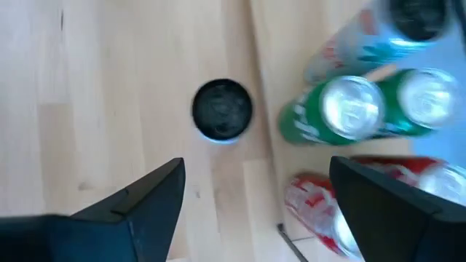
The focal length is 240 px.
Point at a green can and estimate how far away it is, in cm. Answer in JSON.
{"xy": [419, 90], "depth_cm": 20.5}
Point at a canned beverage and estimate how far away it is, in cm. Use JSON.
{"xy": [311, 204], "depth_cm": 22.1}
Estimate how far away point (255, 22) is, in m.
0.33
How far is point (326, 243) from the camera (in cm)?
20.3
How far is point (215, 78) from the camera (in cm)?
36.2
